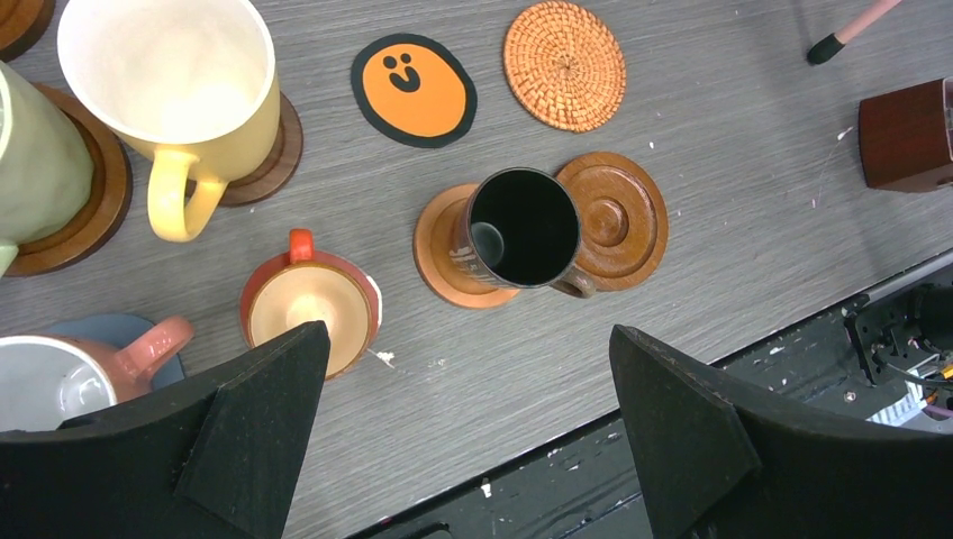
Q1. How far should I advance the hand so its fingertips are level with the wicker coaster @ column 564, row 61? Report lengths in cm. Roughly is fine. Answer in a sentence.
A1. The axial distance from the jaws to the wicker coaster @ column 564, row 61 is 29 cm.

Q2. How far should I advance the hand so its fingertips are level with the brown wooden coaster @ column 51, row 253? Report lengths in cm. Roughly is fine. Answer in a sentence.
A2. The axial distance from the jaws to the brown wooden coaster @ column 51, row 253 is 10 cm.

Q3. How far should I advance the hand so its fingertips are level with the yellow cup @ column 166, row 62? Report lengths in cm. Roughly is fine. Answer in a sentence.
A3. The axial distance from the jaws to the yellow cup @ column 166, row 62 is 17 cm.

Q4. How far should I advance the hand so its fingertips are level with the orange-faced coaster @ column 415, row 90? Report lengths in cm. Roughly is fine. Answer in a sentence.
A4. The axial distance from the jaws to the orange-faced coaster @ column 415, row 90 is 24 cm.

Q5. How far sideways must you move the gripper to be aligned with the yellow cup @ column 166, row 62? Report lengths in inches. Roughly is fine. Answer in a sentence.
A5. Taken left-right from the claw, the yellow cup @ column 166, row 62 is located 6 in left.

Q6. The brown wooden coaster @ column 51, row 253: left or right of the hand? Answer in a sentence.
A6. To line up with the brown wooden coaster @ column 51, row 253, the gripper must shift left.

